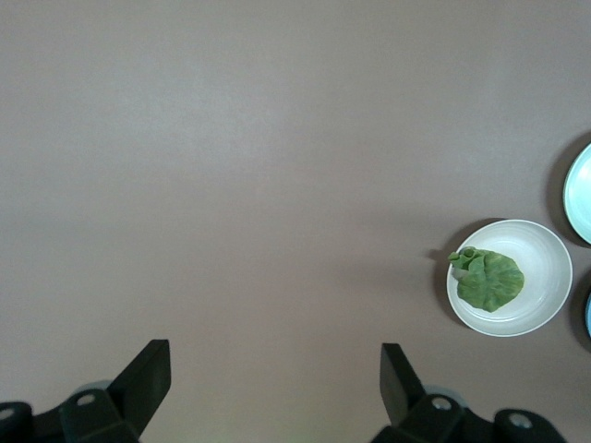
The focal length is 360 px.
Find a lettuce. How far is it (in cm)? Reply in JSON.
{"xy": [491, 279], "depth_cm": 58.1}
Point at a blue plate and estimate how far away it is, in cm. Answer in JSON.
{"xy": [577, 185], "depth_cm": 55.7}
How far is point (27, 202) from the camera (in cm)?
61.7
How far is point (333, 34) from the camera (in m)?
0.547
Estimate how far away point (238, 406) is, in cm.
66.4
